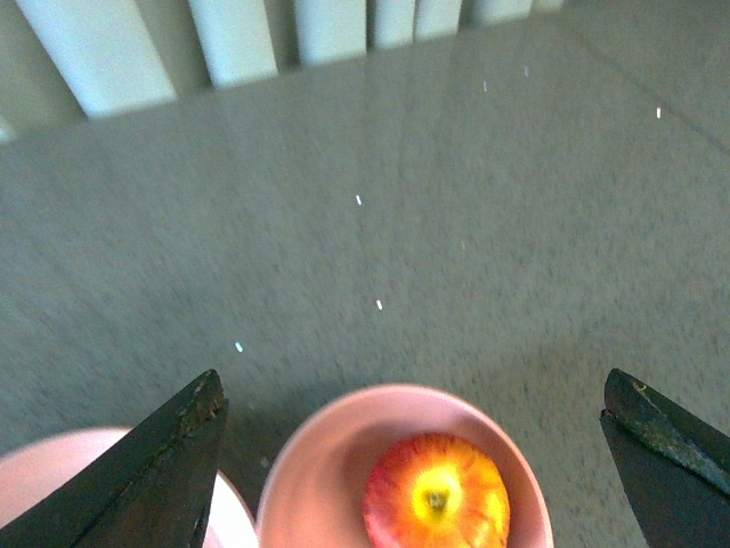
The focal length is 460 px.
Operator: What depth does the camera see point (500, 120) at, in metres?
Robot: 0.459 m
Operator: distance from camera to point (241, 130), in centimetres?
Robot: 43.8 cm
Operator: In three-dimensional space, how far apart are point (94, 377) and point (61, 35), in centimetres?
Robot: 29.3 cm
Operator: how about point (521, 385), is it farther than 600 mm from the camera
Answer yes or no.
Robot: No
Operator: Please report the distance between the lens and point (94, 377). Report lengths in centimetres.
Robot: 29.1 cm
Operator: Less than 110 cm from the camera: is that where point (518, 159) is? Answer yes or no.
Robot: Yes
